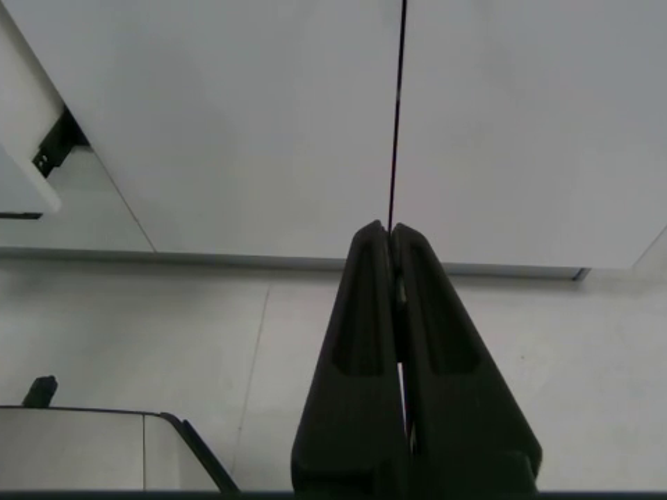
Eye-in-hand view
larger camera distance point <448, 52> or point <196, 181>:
Point <196, 181>
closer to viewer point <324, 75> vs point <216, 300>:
Point <324, 75>
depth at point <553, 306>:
74 cm
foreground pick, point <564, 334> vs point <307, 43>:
Point <307, 43>
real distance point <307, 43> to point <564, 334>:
58 cm
